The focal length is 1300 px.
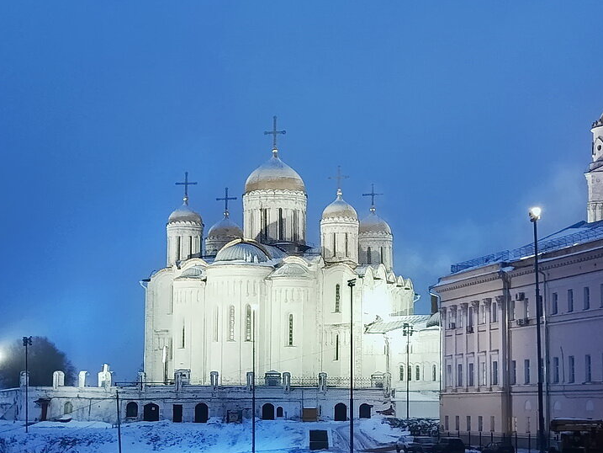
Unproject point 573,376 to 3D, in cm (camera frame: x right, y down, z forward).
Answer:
(1423, 784, 6720)

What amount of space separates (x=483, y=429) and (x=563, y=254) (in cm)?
1420

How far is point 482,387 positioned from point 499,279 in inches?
278

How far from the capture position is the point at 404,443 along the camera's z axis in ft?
238

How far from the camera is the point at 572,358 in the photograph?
67549 mm

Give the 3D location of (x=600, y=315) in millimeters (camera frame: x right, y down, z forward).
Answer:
(14934, 4432, 64391)

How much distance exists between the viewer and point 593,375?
65.1 metres

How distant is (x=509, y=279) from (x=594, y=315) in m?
8.89

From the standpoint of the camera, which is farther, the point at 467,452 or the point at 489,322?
the point at 489,322

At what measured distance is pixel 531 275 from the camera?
7028 cm

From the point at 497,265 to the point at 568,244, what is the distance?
240 inches

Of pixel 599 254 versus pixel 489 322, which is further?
pixel 489 322

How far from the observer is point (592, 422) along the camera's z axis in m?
53.2

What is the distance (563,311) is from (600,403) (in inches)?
243

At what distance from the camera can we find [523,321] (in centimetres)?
7122

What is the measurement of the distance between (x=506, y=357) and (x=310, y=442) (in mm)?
12648

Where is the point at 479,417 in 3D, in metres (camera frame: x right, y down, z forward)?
(10.67, 11.41, 77.32)

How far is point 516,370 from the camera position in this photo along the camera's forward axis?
72.8m

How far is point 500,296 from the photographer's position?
74.3 m

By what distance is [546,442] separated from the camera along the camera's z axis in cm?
5584
